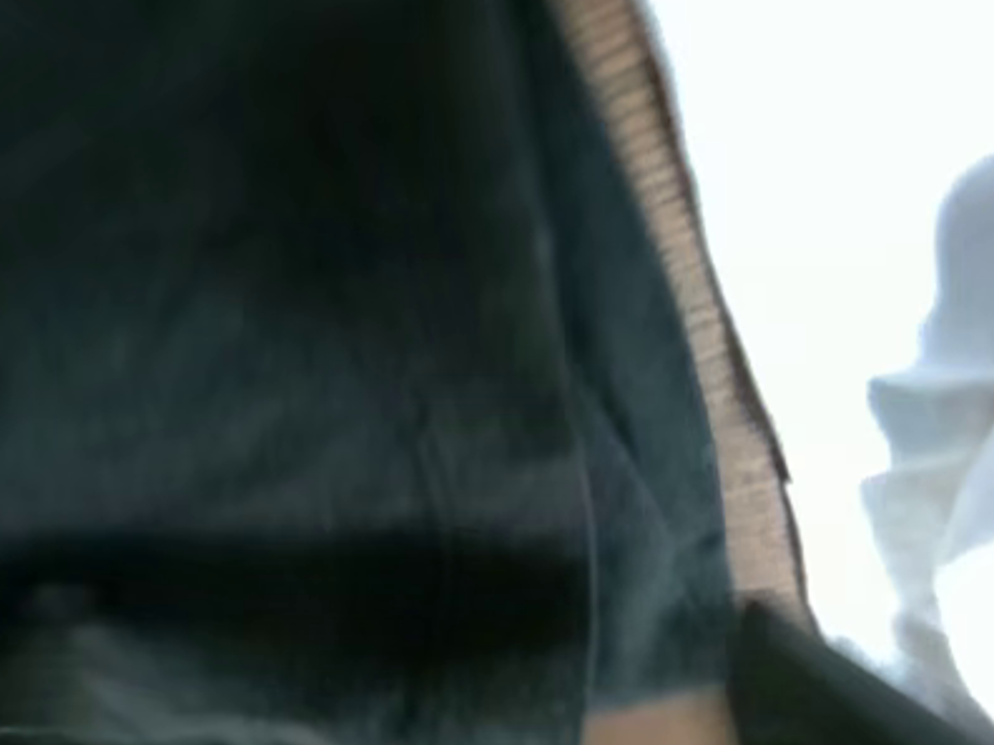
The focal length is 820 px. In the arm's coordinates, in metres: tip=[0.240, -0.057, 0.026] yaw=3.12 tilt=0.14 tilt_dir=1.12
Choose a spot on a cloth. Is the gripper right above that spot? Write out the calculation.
Cloth: pixel (139, 309)
Going straight down, the gripper lands at: (407, 483)
Gap right in the image ≈ -0.035 m
Gap up in the image ≈ 0.027 m
Image right, in the arm's axes = (cos(yaw), sin(yaw)) = (cos(3.12), sin(3.12)) = (-1.000, 0.022)
Image up, in the arm's axes = (-sin(yaw), cos(yaw)) = (-0.022, -1.000)
Move = gap right × image right + gap up × image up = -0.035 × (-1.000, 0.022) + 0.027 × (-0.022, -1.000) = (0.034, -0.028) m
New position = tip + move = (0.240, -0.057) + (0.034, -0.028) = (0.274, -0.085) m
Distance to move = √(0.034² + (-0.028)²) = 0.044 m
Lined up (within 0.02 m)? 0.044 ≥ 0.02, so no
